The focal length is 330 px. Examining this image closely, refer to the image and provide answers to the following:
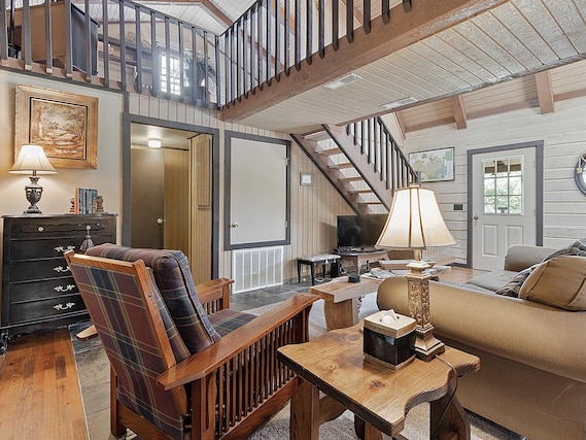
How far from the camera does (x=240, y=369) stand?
55.8 inches

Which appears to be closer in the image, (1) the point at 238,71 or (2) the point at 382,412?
(2) the point at 382,412

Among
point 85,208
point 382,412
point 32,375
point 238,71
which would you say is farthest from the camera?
point 238,71

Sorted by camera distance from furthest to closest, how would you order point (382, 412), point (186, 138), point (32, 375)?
point (186, 138) > point (32, 375) > point (382, 412)

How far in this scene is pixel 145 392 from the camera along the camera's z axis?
132cm

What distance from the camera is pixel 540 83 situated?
456cm

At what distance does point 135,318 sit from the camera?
115cm

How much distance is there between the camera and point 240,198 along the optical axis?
4465 millimetres

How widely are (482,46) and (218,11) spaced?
4.70 meters

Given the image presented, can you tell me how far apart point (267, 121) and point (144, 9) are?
1776 millimetres

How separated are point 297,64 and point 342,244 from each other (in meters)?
2.93

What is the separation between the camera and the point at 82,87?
3.35m

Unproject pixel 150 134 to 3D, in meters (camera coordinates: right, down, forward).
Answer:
(-2.04, -1.23, 4.73)

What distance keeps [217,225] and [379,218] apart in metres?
2.56

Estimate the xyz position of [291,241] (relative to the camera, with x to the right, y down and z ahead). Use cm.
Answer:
(-1, 33, 507)

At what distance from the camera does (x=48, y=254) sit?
279 cm

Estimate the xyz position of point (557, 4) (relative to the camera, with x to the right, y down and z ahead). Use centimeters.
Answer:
(156, -127, 191)

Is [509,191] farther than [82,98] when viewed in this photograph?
Yes

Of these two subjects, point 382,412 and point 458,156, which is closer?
point 382,412

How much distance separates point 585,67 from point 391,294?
4812 millimetres

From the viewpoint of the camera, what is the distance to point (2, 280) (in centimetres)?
261

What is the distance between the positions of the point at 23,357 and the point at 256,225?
2801 millimetres

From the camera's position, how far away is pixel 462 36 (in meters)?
2.23
